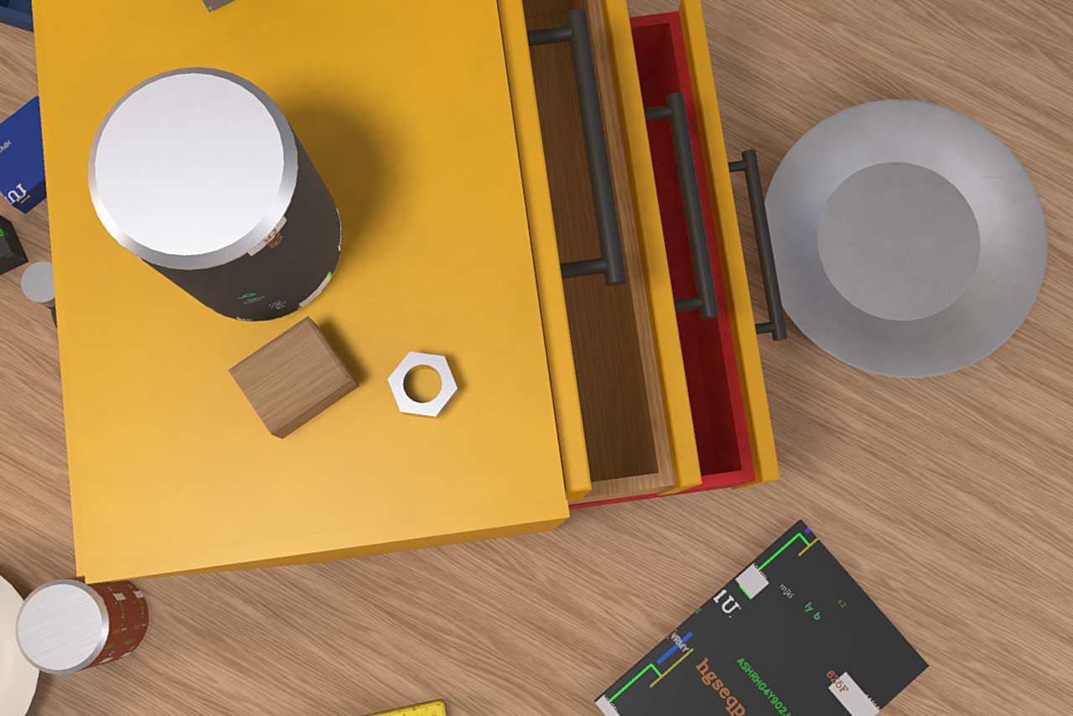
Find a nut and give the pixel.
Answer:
[417,365]

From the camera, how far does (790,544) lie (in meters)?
1.07

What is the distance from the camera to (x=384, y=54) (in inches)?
21.52

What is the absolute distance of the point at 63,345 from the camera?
526mm

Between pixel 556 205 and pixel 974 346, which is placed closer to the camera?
pixel 556 205

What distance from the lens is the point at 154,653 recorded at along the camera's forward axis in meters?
1.06

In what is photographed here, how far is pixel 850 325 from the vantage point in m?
1.10

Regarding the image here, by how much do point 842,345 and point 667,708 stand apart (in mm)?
355

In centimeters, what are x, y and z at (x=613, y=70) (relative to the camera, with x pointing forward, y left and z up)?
(72.0, -4.5, 17.0)

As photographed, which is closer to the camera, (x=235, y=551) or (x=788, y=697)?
(x=235, y=551)

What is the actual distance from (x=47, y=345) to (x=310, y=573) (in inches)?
12.52

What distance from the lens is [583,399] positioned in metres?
0.80

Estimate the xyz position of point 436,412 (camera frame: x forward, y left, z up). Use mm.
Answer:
(509, 42, -23)

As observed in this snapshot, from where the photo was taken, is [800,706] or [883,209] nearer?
[800,706]

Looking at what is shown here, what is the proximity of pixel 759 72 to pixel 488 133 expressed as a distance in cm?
66.6

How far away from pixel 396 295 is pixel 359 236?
0.03 metres

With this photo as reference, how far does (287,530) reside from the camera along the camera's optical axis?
515 mm

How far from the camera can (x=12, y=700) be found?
1.04m
